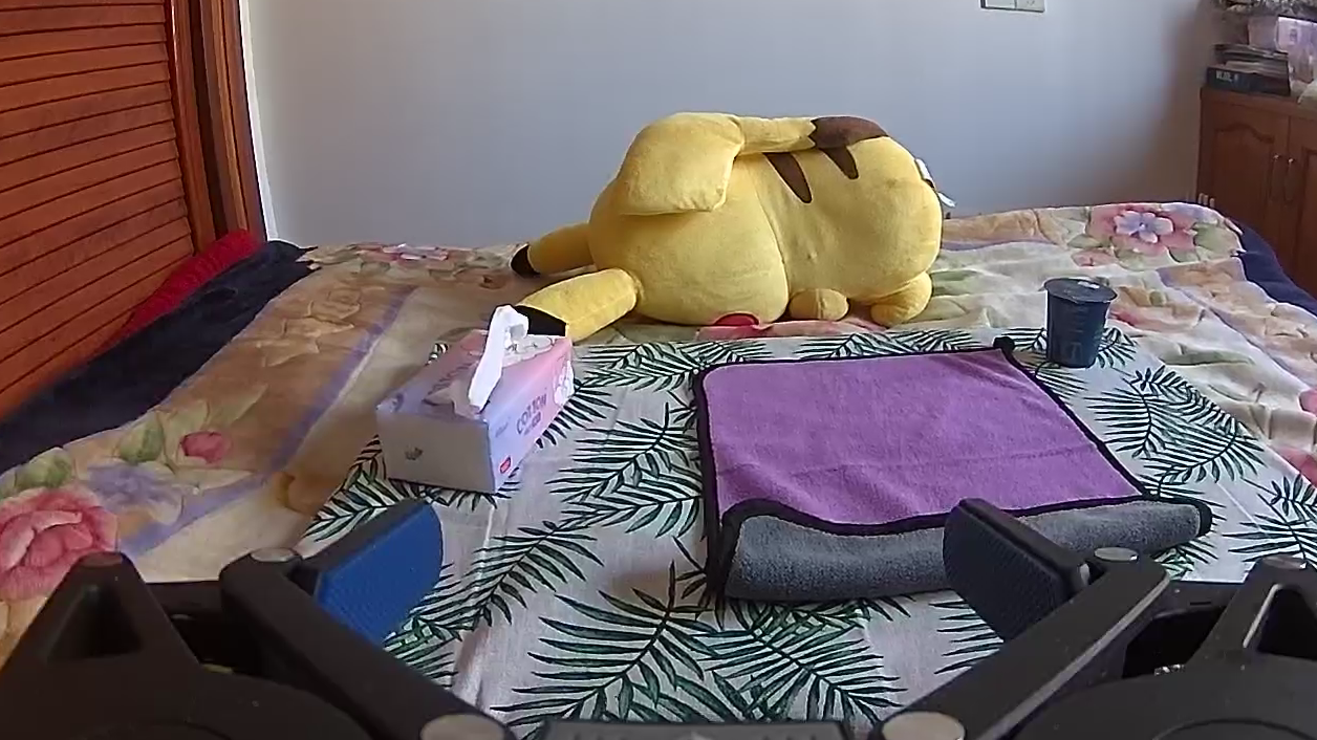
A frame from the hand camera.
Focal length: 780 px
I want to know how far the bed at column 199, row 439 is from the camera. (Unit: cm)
53.0 centimeters.
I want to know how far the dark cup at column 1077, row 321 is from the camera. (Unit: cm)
62.5 centimeters.
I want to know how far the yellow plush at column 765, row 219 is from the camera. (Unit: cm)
80.7 centimeters.
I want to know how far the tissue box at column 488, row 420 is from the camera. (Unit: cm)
46.7 centimeters.
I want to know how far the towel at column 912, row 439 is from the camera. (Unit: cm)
52.4 centimeters.
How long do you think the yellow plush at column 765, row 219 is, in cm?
37.7 centimeters.
